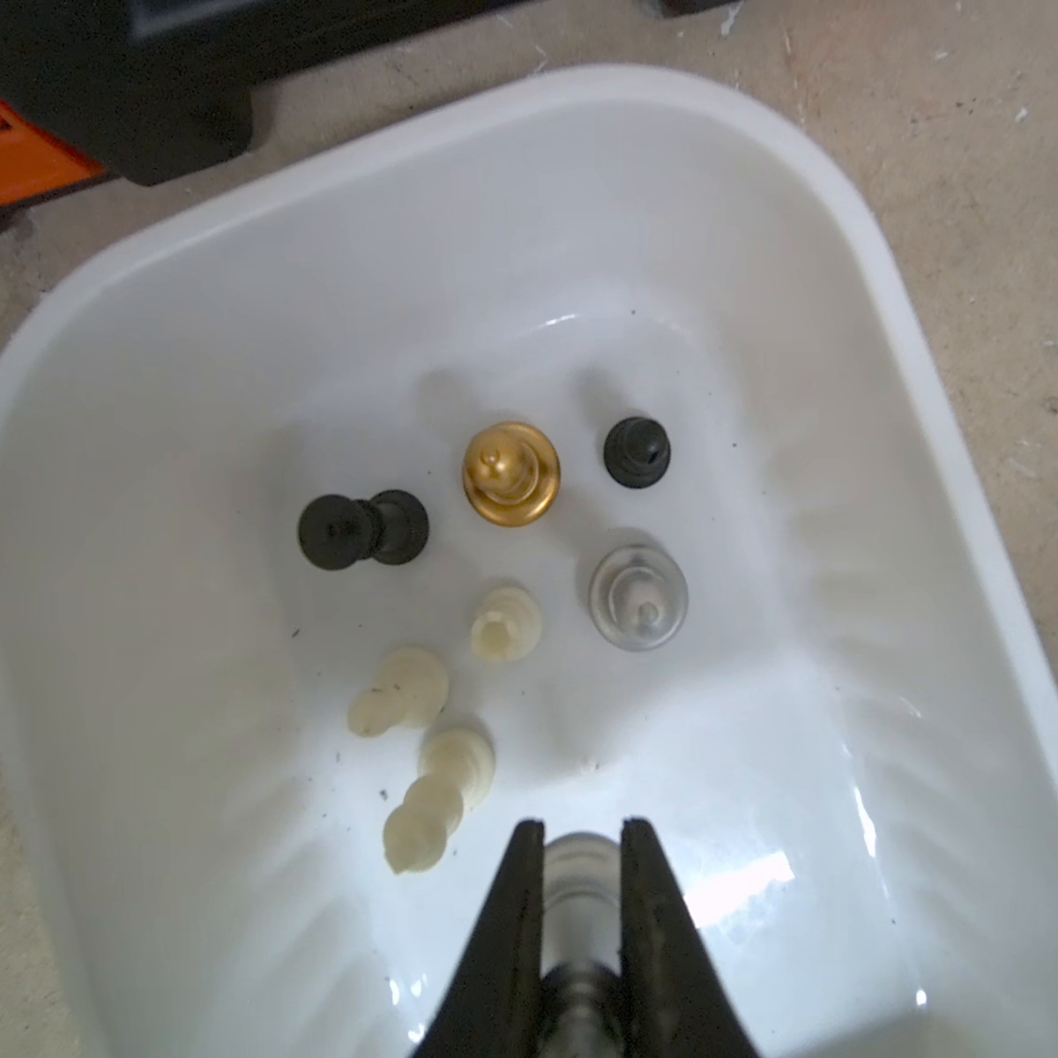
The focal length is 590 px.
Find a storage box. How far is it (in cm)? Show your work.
Location: (894, 303)
Opposite edges: (29, 857), (992, 519)
Span in pixels = √((992 − 29)² + (857 − 519)²) = 1021 px
Actual span ≈ 16.3 cm
Distance from the camera = focal length × actual span / span in pixels = 590 × 16.3 / 1021 = 9.4 cm
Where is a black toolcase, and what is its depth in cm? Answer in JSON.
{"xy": [160, 100], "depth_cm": 13.3}
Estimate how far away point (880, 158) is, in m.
0.17
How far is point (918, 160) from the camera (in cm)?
16.4
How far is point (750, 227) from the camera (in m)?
0.11
